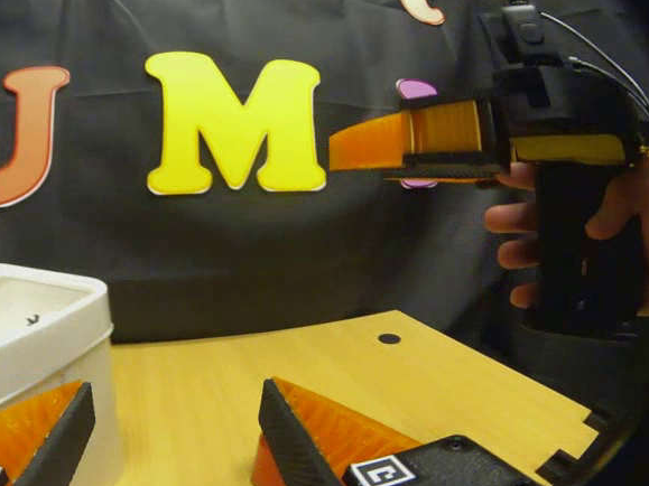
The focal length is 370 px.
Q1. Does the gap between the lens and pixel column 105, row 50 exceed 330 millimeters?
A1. yes

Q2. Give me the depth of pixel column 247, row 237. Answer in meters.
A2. 0.659 meters

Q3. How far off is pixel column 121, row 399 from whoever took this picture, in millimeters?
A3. 457 millimeters

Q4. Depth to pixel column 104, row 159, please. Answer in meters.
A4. 0.504 meters

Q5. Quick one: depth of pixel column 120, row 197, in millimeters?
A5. 531 millimeters

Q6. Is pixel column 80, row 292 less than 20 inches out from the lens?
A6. yes

